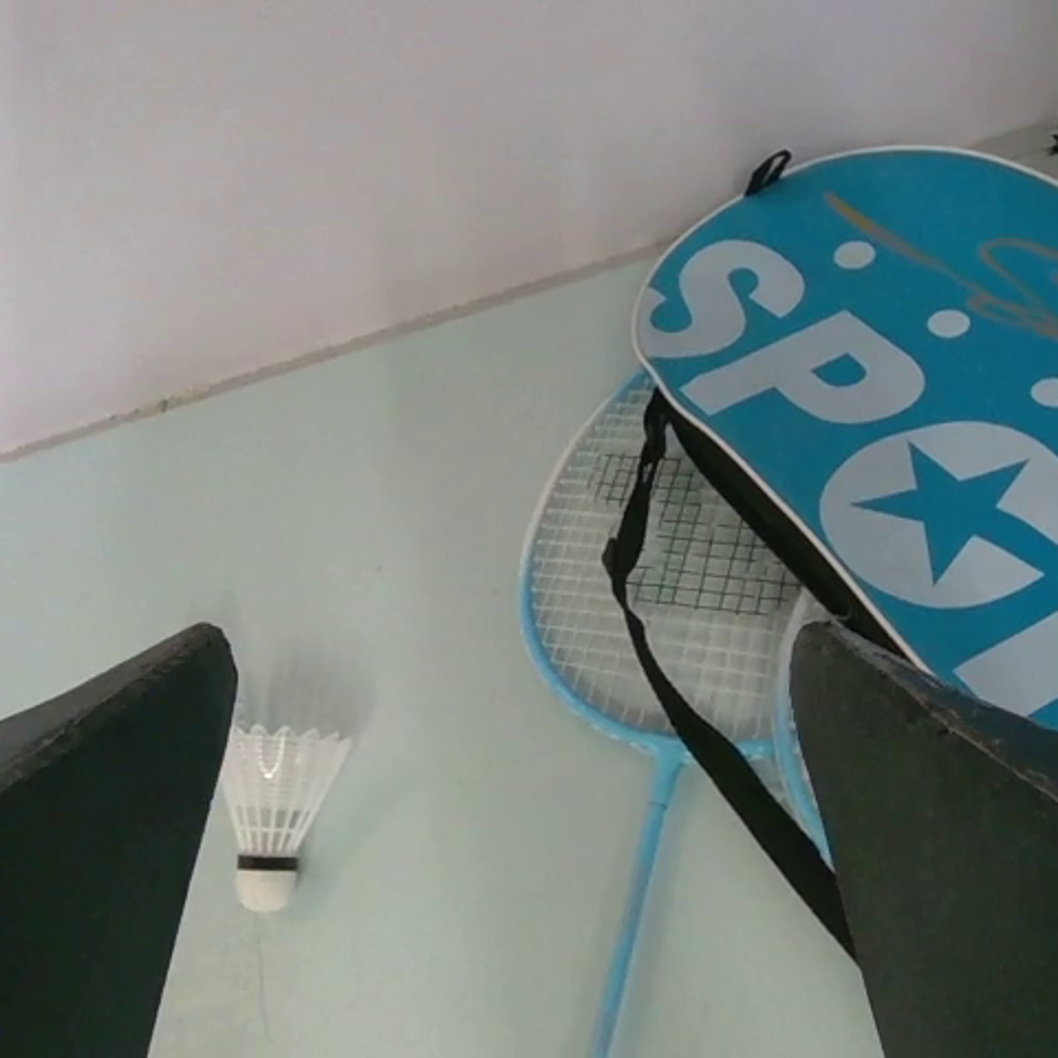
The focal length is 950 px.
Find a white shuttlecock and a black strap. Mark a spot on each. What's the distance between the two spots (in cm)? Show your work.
White shuttlecock: at (278, 761), depth: about 41.4 cm
Black strap: at (779, 836), depth: about 36.1 cm
Offset across the image: about 20.4 cm
Depth offset = 41.4 - 36.1 = 5.3 cm
Straight-line distance = sqrt(offset across the image^2 + depth offset^2) = sqrt(20.4^2 + 5.3^2) = 21.1 cm
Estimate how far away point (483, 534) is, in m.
0.51
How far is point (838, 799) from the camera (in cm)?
12.7
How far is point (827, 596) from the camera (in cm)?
39.6
